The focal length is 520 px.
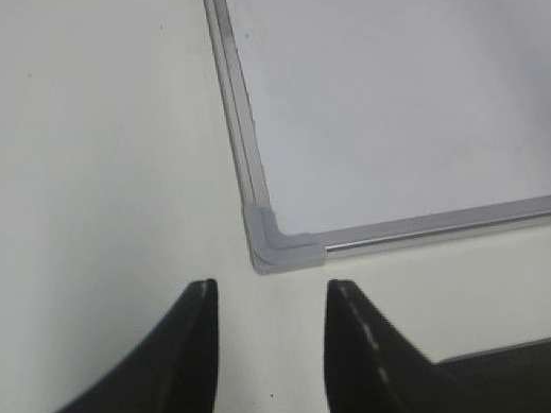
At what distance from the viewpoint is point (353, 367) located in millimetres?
91

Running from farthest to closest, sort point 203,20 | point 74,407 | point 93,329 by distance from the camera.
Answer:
point 203,20 → point 93,329 → point 74,407

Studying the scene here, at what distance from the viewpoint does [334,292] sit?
0.111 meters

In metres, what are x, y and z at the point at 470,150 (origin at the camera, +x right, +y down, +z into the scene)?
(0.145, -0.042, 0.395)

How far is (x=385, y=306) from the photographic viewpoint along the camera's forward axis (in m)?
0.350

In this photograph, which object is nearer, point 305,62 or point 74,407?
point 74,407

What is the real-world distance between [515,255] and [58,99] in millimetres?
360

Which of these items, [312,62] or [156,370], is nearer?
[156,370]

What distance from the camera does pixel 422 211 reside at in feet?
1.217

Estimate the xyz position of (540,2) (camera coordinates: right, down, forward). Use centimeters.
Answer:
(23.3, -18.0, 46.6)

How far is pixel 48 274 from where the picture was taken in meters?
0.347

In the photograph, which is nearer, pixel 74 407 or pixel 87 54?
pixel 74 407

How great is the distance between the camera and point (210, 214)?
371 mm

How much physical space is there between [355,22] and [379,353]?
0.407 metres

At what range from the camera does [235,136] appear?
393 mm

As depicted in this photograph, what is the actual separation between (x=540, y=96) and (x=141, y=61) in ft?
1.059

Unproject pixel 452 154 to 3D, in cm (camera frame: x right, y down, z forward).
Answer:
(13.1, -3.9, 39.3)

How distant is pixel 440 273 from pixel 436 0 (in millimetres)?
251

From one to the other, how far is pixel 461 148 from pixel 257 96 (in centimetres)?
15.9

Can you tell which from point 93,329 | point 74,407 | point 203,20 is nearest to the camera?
point 74,407

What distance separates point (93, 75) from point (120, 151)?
0.079m

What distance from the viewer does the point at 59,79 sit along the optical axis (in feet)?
1.371

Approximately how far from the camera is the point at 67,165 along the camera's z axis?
38.4 cm
